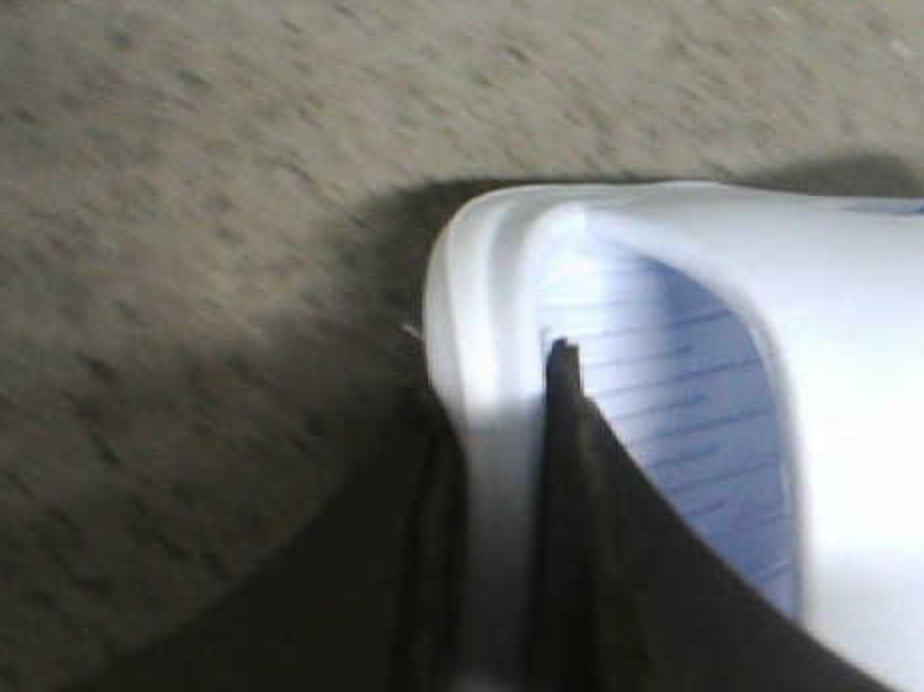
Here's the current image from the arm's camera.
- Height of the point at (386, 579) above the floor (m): 0.055
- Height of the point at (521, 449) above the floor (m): 0.027
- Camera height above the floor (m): 0.127
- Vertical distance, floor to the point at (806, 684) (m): 0.080
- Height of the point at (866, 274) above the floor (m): 0.036
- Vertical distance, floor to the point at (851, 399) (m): 0.040
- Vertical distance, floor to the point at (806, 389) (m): 0.037
